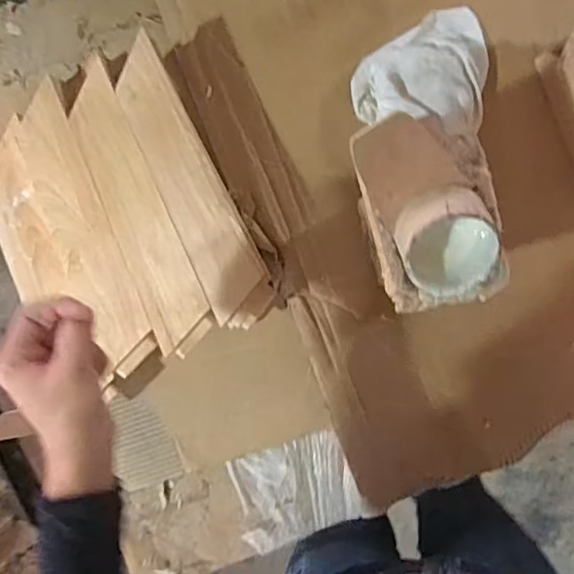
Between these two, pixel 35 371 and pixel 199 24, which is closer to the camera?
pixel 35 371

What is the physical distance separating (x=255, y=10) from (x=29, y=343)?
44.2 centimetres

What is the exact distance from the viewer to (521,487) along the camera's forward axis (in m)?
1.36

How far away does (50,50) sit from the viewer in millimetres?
659

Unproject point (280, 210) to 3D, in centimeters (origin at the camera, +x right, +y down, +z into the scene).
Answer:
(-0.6, -8.7, 65.5)

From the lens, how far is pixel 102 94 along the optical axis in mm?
576

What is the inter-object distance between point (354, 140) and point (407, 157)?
4.6 centimetres

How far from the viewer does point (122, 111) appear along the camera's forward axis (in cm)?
57.6

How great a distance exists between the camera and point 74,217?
0.59m

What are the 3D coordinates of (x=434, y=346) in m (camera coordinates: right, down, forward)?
(0.174, 0.070, 0.652)

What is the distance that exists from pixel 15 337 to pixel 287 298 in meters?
0.31

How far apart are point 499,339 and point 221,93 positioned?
1.399 feet

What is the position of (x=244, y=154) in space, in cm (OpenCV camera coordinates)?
(-4.6, -15.2, 65.4)

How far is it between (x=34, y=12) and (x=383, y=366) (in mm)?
563

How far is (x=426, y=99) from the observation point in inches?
24.15

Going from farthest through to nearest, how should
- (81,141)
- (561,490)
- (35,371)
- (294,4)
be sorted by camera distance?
(561,490) > (294,4) > (81,141) > (35,371)

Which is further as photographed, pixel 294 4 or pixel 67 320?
pixel 294 4

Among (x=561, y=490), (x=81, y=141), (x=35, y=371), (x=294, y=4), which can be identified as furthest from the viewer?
(x=561, y=490)

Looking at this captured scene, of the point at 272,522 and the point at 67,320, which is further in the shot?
the point at 272,522

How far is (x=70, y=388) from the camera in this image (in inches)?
15.65

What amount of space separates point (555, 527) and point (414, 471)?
0.95 meters

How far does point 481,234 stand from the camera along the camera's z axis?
493 millimetres

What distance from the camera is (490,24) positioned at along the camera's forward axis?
2.137 feet
